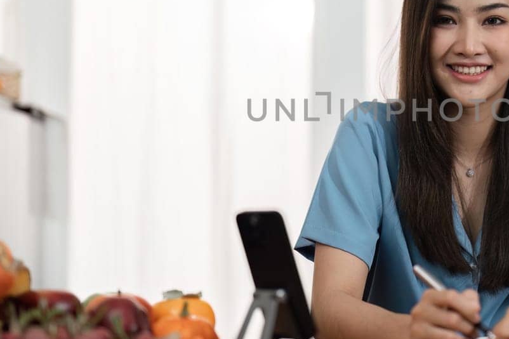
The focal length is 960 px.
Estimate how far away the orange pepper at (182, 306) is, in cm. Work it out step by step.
Edge pixels: (149, 309), (214, 313)
True size: about 8.2 cm
Apparent size = sqrt((214 - 149)^2 + (313 - 309)^2) = 65 px
Depth = focal length * true size / apparent size = 960 * 8.2 / 65 = 121.1 cm
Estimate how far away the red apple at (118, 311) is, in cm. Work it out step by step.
Edge pixels: (86, 304), (150, 325)
True size: about 7.2 cm
Apparent size = sqrt((150 - 86)^2 + (325 - 304)^2) = 67 px
Depth = focal length * true size / apparent size = 960 * 7.2 / 67 = 103.2 cm
